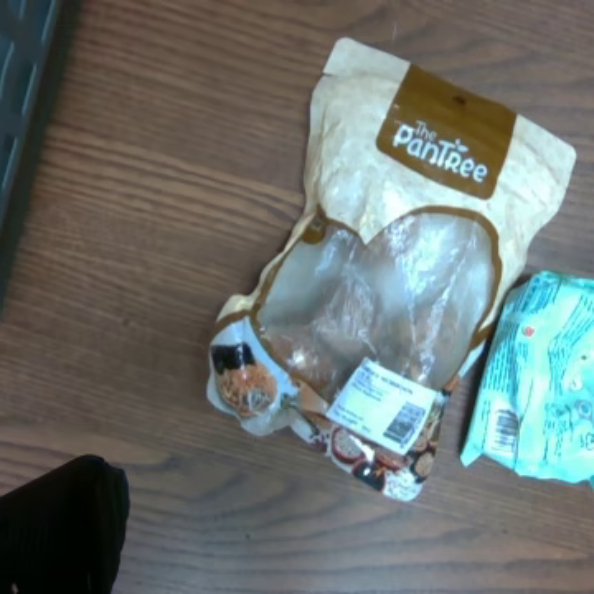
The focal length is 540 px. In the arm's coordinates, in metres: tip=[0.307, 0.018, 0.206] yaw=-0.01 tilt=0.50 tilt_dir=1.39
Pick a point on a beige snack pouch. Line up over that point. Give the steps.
Beige snack pouch: at (348, 344)
Going straight down, the gripper lands at: (339, 376)
Offset right in the image ≈ 0.004 m
Offset up in the image ≈ 0.017 m
Image right, in the arm's axes = (cos(yaw), sin(yaw)) = (cos(-0.01), sin(-0.01)) = (1.000, -0.010)
Image up, in the arm's axes = (-sin(yaw), cos(yaw)) = (0.010, 1.000)
Move = offset right × image right + offset up × image up = 0.004 × (1.000, -0.010) + 0.017 × (0.010, 1.000) = (0.004, 0.017) m
New position = tip + move = (0.307, 0.018) + (0.004, 0.017) = (0.311, 0.035) m
Length of the move = √(0.004² + 0.017²) = 0.017 m
Lined up before moving (within 0.02 m)? 0.017 < 0.02, so yes
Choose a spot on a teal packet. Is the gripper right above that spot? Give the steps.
Teal packet: at (573, 319)
Going straight down, the gripper lands at: (339, 376)
Offset right in the image ≈ 0.124 m
Offset up in the image ≈ 0.031 m
Image right, in the arm's axes = (cos(yaw), sin(yaw)) = (cos(-0.01), sin(-0.01)) = (1.000, -0.010)
Image up, in the arm's axes = (-sin(yaw), cos(yaw)) = (0.010, 1.000)
Move = offset right × image right + offset up × image up = 0.124 × (1.000, -0.010) + 0.031 × (0.010, 1.000) = (0.124, 0.030) m
New position = tip + move = (0.307, 0.018) + (0.124, 0.030) = (0.431, 0.048) m
Length of the move = √(0.124² + 0.030²) = 0.128 m
Lined up (within 0.02 m)? 0.128 ≥ 0.02, so no
